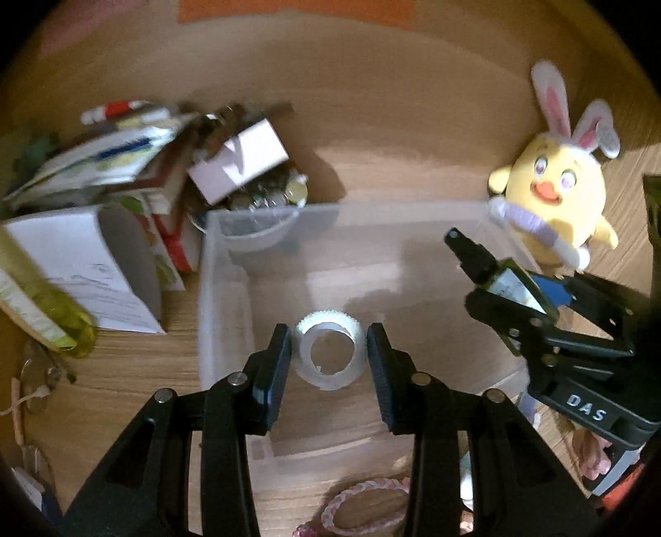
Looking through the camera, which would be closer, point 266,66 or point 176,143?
point 176,143

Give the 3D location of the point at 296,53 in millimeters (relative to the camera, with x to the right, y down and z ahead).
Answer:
(-29, -185, 162)

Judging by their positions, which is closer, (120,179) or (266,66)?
(120,179)

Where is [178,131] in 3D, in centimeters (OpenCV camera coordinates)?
(-9.5, -8.5, 12.1)

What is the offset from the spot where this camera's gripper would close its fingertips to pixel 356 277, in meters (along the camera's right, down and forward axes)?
(0.024, -0.025, 0.102)

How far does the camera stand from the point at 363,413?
0.16 m

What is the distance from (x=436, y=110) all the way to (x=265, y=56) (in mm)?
188

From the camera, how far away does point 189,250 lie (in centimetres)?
19.0

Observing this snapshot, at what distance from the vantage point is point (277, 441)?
140 mm

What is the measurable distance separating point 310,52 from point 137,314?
0.26m

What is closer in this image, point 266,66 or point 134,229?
point 134,229

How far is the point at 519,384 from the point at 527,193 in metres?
0.23

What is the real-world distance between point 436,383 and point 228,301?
0.14m

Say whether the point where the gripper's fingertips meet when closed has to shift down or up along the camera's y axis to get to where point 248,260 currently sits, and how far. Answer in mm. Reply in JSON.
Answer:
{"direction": "up", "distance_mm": 40}

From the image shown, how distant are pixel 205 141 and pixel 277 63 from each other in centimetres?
9.4

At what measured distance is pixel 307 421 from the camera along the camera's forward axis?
153 mm

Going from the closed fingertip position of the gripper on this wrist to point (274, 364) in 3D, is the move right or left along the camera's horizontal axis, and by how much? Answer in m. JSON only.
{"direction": "left", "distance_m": 0.019}

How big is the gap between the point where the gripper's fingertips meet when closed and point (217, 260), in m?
0.08

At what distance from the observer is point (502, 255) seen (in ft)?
0.68

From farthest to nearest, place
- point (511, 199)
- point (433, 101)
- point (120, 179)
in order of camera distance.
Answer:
point (511, 199)
point (433, 101)
point (120, 179)

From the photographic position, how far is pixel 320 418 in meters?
0.16

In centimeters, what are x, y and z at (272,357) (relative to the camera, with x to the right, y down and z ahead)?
(-2.1, 3.3, 8.7)

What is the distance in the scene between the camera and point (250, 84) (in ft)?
0.58

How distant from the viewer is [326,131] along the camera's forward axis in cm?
23.2

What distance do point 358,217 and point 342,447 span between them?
0.17 metres

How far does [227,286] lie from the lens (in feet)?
0.54

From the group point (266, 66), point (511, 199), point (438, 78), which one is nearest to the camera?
point (266, 66)
